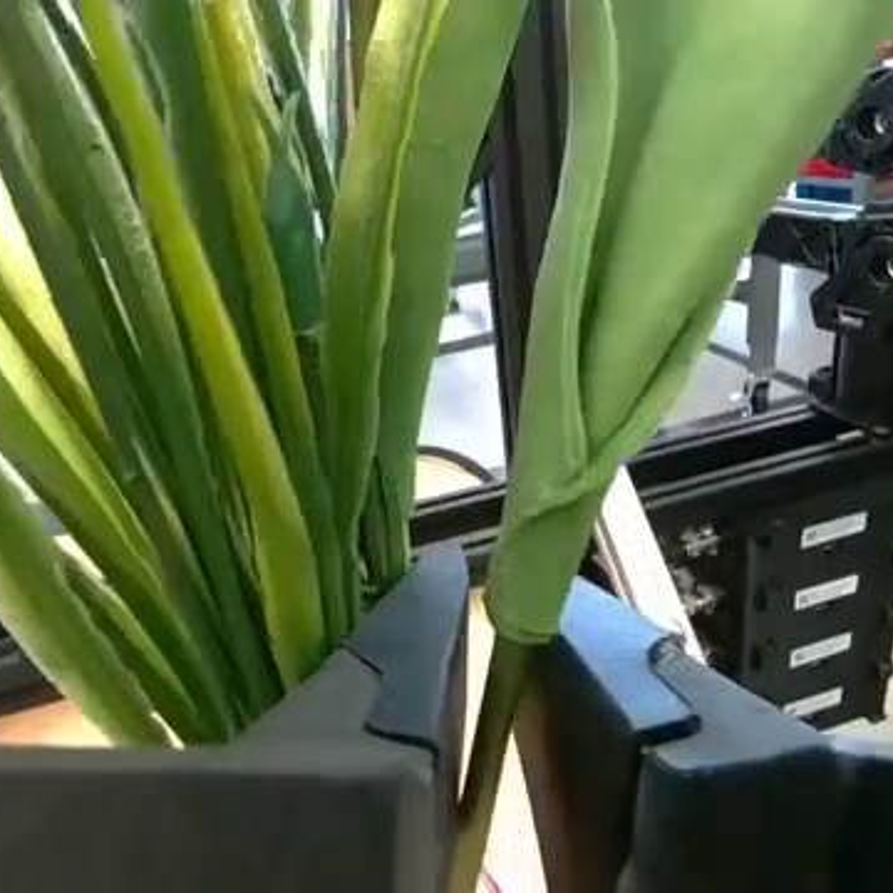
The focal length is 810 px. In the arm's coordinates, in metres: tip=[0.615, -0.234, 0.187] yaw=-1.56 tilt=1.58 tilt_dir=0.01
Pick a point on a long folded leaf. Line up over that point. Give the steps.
Long folded leaf: at (599, 373)
Going straight down, the gripper lands at: (480, 594)
Error right in the picture ≈ 0.014 m
Error up in the picture ≈ -0.019 m, after correcting for the viewing angle (in raw pixels, the point is above the landing spot)
Picture right, in the arm's axes = (cos(yaw), sin(yaw)) = (cos(-1.56), sin(-1.56)) = (0.011, -1.000)
Picture up, in the arm's axes = (-sin(yaw), cos(yaw)) = (1.000, 0.011)
Move = error right × picture right + error up × picture up = 0.014 × (0.011, -1.000) + (-0.019) × (1.000, 0.011) = (-0.019, -0.014) m
New position = tip + move = (0.615, -0.234) + (-0.019, -0.014) = (0.596, -0.248) m
Distance to move = √((-0.019)² + (-0.014)²) = 0.024 m
Lined up before the move (within 0.02 m)? 0.024 ≥ 0.02, so no
